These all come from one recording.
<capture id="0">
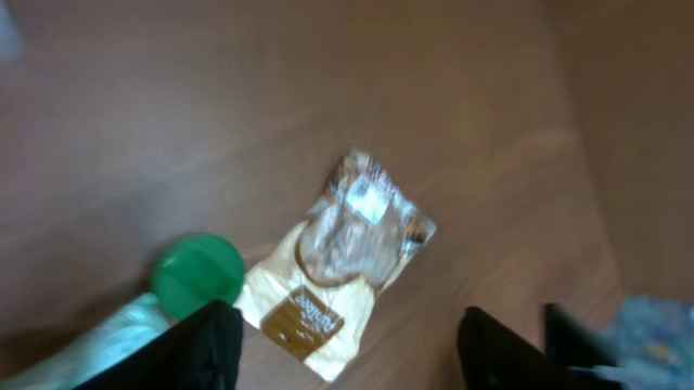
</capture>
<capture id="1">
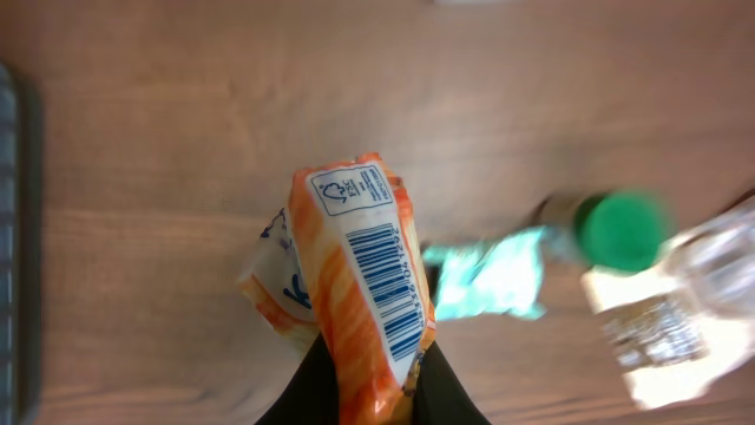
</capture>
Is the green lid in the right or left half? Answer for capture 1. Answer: right
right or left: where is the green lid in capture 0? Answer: left
